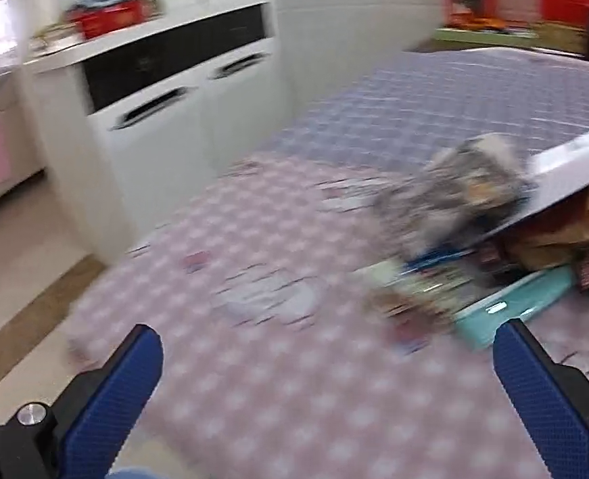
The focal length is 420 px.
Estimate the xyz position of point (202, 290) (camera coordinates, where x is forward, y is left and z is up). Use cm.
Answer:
(32.7, 7.3, -4.1)

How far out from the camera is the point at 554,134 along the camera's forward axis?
466mm

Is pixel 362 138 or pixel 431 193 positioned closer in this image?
pixel 431 193

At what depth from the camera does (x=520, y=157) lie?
0.427 meters

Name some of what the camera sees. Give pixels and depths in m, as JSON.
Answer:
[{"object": "white cabinet", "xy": [183, 94], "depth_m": 1.251}, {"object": "pink checked tablecloth", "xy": [359, 420], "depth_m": 0.218}]

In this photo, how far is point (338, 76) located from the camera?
1555 mm

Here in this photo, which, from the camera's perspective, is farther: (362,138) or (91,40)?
(91,40)

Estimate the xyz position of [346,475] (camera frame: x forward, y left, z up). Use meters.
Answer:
(0.192, -0.025, -0.124)

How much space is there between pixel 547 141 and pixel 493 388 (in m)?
0.383

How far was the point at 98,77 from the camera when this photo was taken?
97.5 cm

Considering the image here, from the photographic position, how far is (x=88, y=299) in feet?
1.086

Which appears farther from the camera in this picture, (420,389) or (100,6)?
(100,6)

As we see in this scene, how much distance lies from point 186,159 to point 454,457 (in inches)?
50.63

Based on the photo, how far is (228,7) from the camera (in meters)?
1.312

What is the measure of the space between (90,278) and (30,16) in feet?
3.362

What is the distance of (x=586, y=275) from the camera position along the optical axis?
24.8 cm

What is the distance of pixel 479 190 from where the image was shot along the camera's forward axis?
27.3 centimetres

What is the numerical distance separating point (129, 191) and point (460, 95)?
94.3 centimetres
